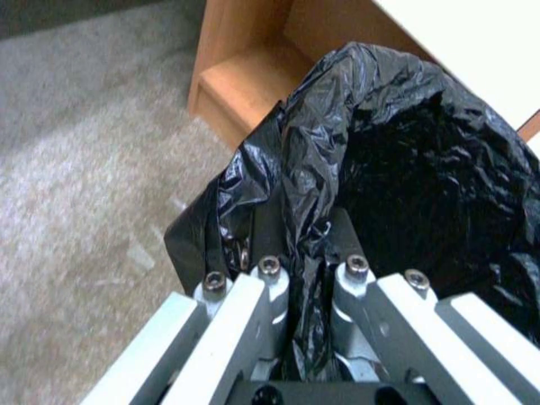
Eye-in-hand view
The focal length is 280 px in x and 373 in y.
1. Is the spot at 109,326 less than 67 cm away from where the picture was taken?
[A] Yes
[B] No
A
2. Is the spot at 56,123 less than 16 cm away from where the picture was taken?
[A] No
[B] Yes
A
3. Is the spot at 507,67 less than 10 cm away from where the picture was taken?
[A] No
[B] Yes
A
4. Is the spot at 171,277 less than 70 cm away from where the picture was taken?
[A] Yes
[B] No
A
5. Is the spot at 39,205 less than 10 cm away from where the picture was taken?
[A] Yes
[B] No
B
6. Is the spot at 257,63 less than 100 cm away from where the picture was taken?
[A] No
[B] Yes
B
